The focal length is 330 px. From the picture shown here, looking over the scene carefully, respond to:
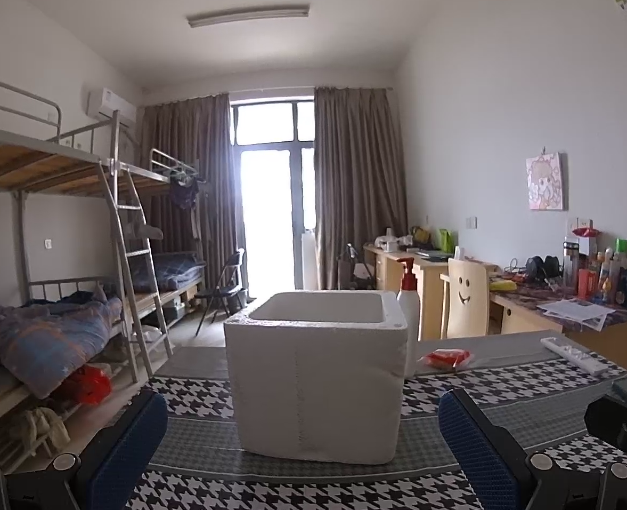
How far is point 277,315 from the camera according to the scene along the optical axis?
0.436 meters

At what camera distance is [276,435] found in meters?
0.312

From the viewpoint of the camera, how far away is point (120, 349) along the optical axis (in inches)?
80.53

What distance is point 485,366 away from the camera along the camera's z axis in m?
0.528

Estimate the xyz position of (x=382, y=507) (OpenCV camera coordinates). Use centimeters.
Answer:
(6.8, 23.2, 23.5)

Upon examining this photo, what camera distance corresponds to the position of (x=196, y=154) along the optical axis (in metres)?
3.857

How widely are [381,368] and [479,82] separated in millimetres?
2469

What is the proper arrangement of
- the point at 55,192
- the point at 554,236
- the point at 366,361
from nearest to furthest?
the point at 366,361 < the point at 554,236 < the point at 55,192

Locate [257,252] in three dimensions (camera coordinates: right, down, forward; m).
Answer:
(-0.721, -0.042, 4.173)

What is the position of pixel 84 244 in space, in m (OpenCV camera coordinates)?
(-2.301, -0.183, 2.746)

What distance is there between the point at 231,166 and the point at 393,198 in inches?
80.37

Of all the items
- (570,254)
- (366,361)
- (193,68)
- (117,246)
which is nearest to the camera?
(366,361)

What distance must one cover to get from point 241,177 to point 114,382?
115.60 inches

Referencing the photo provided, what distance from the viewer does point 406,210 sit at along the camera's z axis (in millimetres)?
4001

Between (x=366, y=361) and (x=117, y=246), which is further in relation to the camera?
(x=117, y=246)

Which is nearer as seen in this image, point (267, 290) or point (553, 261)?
point (553, 261)

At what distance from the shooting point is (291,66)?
3.831 meters

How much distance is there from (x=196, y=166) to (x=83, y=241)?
5.562ft

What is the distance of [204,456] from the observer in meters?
0.312

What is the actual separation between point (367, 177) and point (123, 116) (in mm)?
3067

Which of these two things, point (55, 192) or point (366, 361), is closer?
point (366, 361)

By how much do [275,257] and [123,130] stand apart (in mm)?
2600

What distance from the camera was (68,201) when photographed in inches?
97.05
